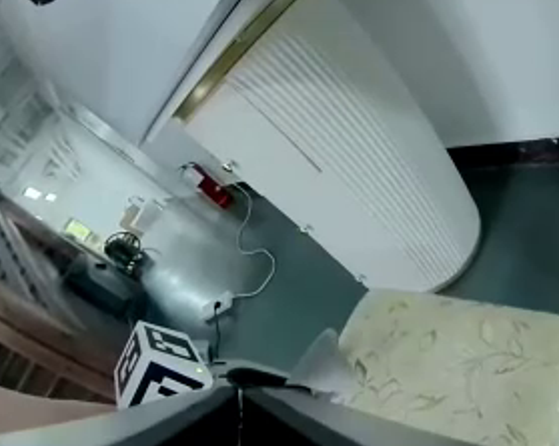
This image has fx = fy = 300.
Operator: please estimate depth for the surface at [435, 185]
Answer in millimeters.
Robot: 583 millimeters
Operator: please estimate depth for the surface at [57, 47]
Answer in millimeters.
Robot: 1323 millimeters
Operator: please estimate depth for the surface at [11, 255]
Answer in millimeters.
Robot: 1277 millimeters
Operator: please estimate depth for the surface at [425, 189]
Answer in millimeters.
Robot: 570 millimeters
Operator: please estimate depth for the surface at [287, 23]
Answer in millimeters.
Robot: 397 millimeters
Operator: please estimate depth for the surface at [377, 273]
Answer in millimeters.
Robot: 706 millimeters
